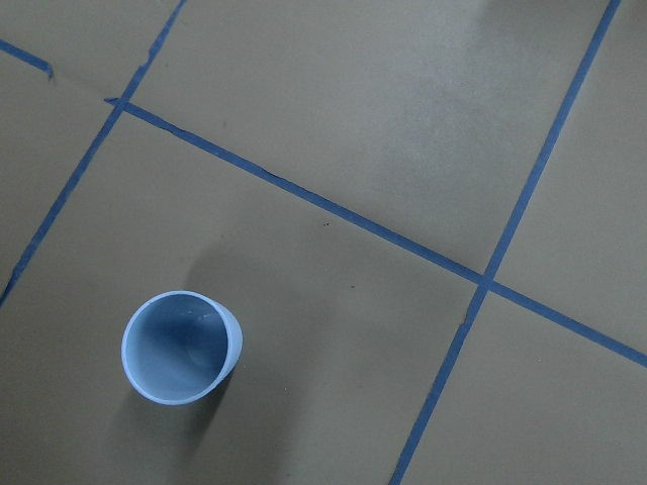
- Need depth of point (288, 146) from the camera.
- 464 millimetres
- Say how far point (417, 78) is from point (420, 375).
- 292 millimetres
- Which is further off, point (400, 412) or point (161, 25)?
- point (161, 25)
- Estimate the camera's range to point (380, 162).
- 460 millimetres
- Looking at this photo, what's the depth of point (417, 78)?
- 474 millimetres
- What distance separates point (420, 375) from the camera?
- 427 millimetres
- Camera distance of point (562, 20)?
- 483 millimetres
